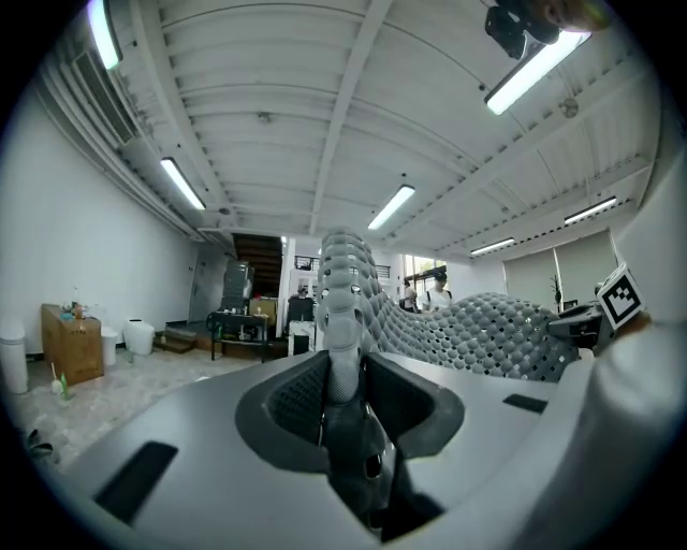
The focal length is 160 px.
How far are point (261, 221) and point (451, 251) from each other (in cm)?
496.6

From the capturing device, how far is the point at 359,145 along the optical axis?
151.7 cm

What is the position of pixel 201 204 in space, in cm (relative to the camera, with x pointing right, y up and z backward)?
(-219.2, 105.6, -186.4)

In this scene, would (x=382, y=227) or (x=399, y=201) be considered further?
(x=382, y=227)

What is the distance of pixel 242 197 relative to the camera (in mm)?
2374

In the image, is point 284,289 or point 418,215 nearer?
point 418,215

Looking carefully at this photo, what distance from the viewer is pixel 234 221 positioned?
2853mm

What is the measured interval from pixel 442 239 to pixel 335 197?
294.9 centimetres

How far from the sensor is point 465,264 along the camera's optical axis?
493.9 cm

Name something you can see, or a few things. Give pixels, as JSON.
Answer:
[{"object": "bath mat", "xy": [429, 321]}]

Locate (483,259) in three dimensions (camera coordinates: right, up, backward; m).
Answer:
(4.688, 0.510, -4.582)

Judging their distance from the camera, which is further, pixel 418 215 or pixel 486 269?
pixel 486 269

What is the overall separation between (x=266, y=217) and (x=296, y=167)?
1.616m

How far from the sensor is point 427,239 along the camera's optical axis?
3.825 metres

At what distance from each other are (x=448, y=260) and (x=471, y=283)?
1438 mm

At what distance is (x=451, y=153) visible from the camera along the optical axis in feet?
4.668

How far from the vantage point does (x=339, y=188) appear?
226.7 cm

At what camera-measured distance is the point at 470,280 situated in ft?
16.271
